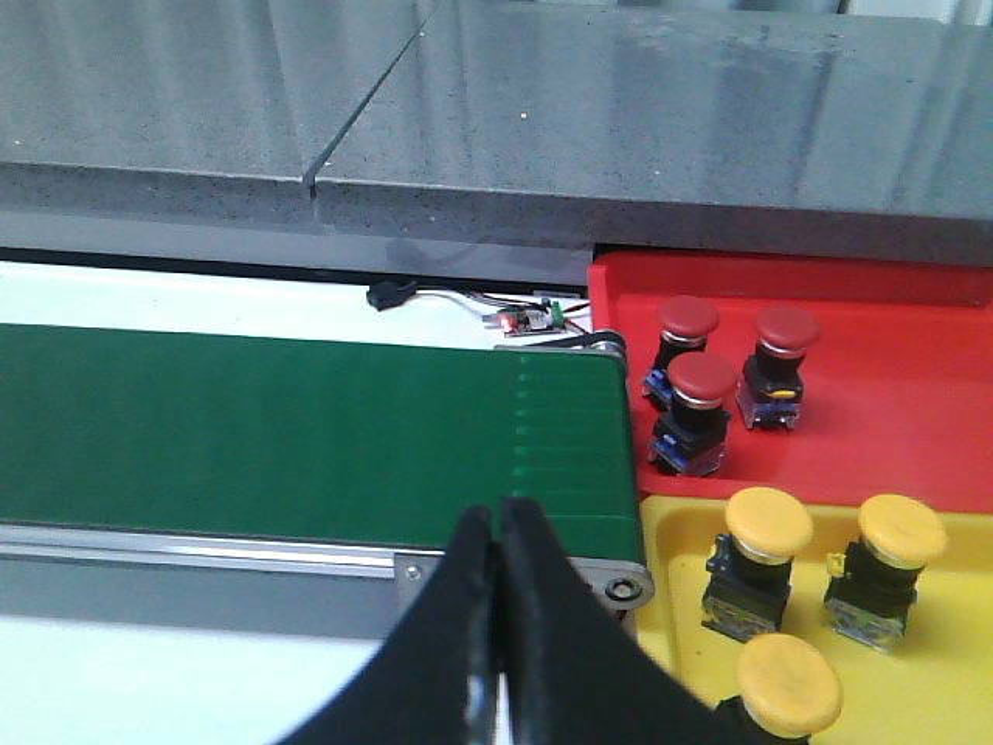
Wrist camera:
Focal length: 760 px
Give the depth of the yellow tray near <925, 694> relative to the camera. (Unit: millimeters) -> 355 millimeters
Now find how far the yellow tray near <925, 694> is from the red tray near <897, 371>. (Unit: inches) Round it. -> 10 inches
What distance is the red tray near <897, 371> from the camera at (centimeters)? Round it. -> 54 centimeters
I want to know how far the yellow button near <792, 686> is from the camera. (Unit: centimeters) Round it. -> 28 centimeters
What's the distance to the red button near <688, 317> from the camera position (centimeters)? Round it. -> 46 centimeters
